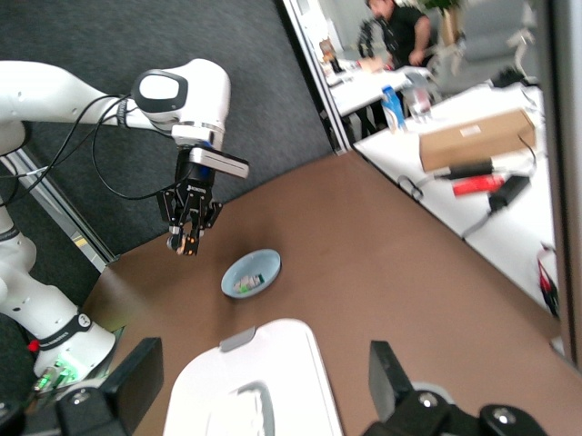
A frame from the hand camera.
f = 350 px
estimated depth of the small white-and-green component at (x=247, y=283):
0.943 m.
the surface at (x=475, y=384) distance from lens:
0.515 m.
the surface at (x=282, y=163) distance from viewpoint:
1.589 m.
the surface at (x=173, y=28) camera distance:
1.352 m.
